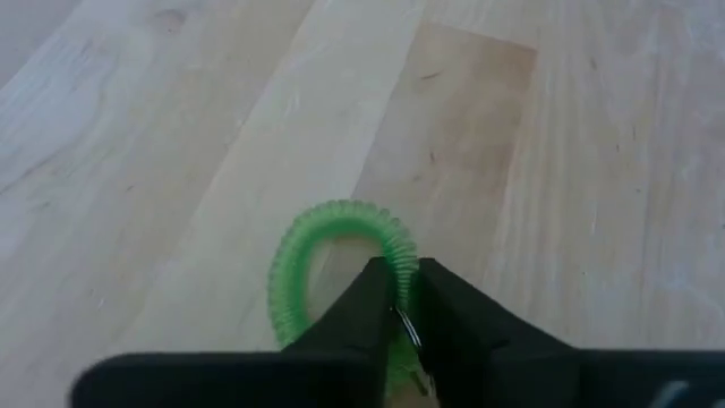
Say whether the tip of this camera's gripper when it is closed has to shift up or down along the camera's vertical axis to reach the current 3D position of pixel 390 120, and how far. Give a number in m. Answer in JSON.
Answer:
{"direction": "up", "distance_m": 0.043}

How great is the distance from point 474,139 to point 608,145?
0.124 ft

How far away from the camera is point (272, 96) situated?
4.05 inches

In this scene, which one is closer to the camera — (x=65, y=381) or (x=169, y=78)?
(x=65, y=381)

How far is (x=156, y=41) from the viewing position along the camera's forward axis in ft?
0.366

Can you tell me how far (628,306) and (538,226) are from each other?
0.028 m

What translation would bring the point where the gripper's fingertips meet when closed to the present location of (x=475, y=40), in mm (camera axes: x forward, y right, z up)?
(2, 23, 70)

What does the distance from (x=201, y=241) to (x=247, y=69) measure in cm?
5.3

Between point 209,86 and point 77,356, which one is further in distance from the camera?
point 209,86

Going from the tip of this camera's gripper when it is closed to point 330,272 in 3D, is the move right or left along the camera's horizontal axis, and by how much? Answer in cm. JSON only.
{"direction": "left", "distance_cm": 1.9}

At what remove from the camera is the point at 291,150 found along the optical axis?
9.7 cm

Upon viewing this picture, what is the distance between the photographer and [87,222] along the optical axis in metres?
0.095

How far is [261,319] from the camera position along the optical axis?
0.089m

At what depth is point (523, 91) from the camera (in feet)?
0.349

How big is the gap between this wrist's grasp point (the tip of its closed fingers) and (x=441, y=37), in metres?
0.072

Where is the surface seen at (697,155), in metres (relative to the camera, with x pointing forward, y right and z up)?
(0.100, 0.092, 0.014)

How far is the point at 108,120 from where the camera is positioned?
0.103 metres

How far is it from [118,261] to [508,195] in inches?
3.85

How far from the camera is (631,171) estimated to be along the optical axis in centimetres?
9.9

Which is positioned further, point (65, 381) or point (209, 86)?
point (209, 86)

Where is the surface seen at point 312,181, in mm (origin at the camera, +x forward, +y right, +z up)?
(95, -14, 7)

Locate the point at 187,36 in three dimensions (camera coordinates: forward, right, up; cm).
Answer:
(11.2, -5.5, 5.3)

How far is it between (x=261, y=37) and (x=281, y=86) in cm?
2.1

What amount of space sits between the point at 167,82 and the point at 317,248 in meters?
0.067

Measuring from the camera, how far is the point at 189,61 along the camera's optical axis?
10.9 centimetres
